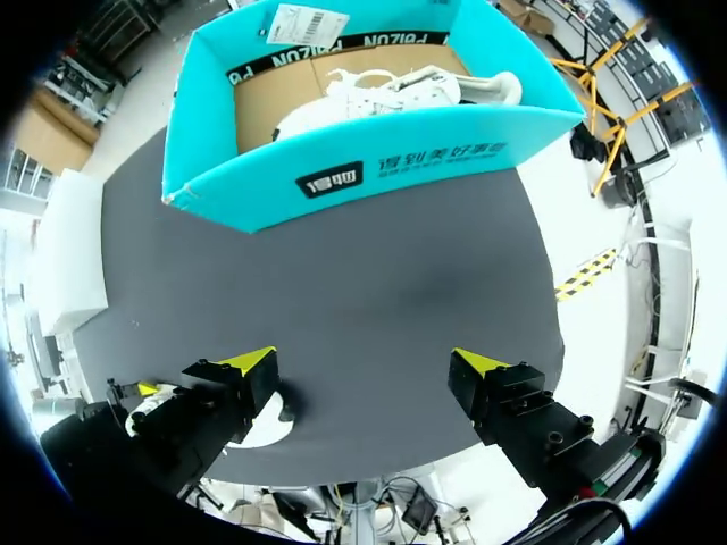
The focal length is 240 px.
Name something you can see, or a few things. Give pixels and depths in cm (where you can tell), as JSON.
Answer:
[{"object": "paper tag", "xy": [298, 23]}, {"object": "teal shoebox", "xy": [375, 170], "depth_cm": 20.8}]

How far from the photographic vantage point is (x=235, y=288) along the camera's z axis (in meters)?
0.280

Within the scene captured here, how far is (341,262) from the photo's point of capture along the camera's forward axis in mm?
282

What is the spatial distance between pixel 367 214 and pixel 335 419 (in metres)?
0.272

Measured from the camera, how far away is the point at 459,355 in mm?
97

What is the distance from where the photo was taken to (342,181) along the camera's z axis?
213 millimetres

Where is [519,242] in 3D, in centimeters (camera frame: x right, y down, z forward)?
(21.7, -3.4, 28.4)

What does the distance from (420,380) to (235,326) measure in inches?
9.87

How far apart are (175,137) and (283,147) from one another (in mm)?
115

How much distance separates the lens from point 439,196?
0.285 metres

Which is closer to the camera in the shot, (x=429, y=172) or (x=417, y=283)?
(x=429, y=172)

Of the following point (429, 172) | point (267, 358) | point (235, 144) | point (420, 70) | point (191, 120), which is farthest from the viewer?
point (235, 144)

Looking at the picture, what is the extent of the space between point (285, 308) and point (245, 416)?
0.719ft

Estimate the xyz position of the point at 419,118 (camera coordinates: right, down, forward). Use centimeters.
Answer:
(3.7, -9.8, 13.5)

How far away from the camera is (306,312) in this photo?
0.280 meters

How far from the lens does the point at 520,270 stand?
0.282 m

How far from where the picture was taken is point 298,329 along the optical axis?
27.9 cm

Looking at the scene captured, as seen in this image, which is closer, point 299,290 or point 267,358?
point 267,358
